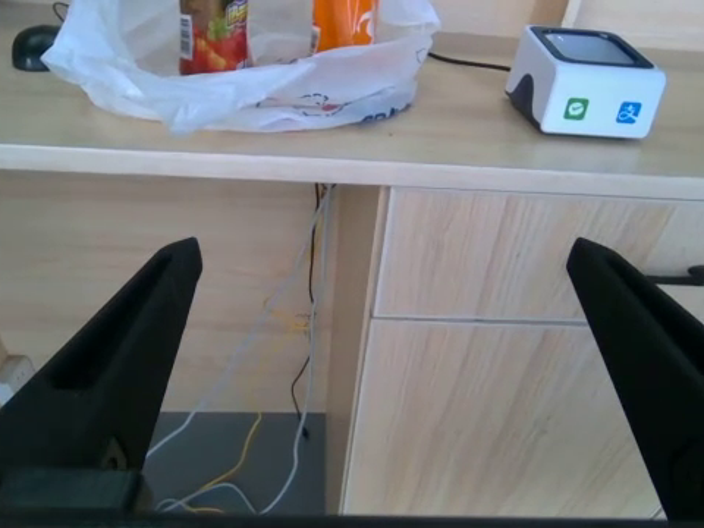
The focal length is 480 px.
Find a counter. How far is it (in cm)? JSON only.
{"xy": [62, 147], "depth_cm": 34.0}
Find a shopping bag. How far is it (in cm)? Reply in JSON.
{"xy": [251, 85], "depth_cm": 30.6}
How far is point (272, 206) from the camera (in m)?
0.868
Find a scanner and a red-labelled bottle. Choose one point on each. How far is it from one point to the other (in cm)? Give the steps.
Scanner: pixel (585, 85), depth: about 38.5 cm
Red-labelled bottle: pixel (213, 27), depth: about 37.7 cm
Difference across the image: about 30.3 cm
Depth difference = 38.5 - 37.7 = 0.8 cm
Straight-line distance = sqrt(difference across the image^2 + depth difference^2) = sqrt(30.3^2 + 0.8^2) = 30.3 cm
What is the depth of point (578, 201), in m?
0.377
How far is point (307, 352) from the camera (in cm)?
112.2
